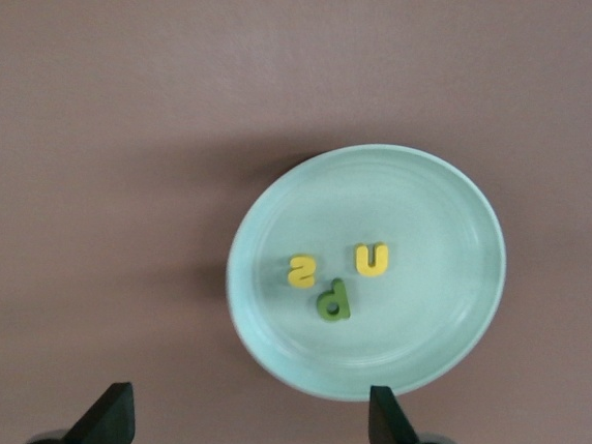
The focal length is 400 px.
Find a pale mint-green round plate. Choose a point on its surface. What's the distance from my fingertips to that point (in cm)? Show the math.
Where the fingertips would meet: at (255, 395), depth: about 16.4 cm
Pale mint-green round plate: at (420, 315), depth: about 31.4 cm
Ahead = object depth - fingertip depth = 31.4 - 16.4 = 15.0 cm
Right of the fingertips: about 12.0 cm
Down from the fingertips: about -0.9 cm
Distance = sqrt(ahead^2 + right^2 + down^2) = sqrt(15.0^2 + 12.0^2 + (-0.9)^2) = 19.2 cm
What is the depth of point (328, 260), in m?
0.300
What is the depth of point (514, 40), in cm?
25.7
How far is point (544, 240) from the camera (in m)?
0.301
